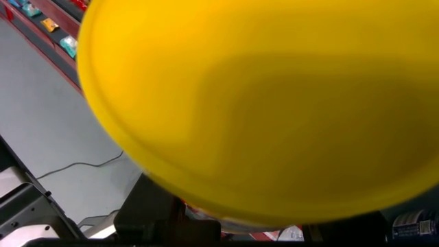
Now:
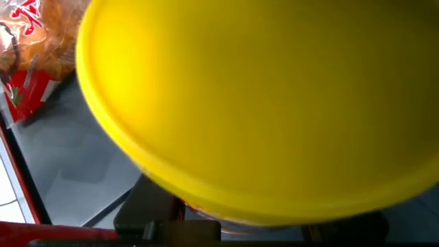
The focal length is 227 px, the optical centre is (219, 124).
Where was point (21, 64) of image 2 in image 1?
out of view
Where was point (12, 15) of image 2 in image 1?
out of view
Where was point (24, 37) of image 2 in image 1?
out of view
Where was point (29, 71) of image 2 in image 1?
out of view
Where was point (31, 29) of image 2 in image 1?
out of view
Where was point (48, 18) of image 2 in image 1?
out of view
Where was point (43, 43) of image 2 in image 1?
out of view
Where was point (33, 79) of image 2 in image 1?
out of view
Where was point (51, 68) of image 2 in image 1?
out of view
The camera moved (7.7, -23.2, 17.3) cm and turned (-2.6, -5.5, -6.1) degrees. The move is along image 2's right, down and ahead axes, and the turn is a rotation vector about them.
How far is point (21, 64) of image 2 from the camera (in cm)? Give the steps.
In image 1: out of view, so can't triangulate
Depth ≈ 26.2 cm
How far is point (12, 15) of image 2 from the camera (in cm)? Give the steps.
In image 1: out of view, so can't triangulate
Depth ≈ 24.5 cm
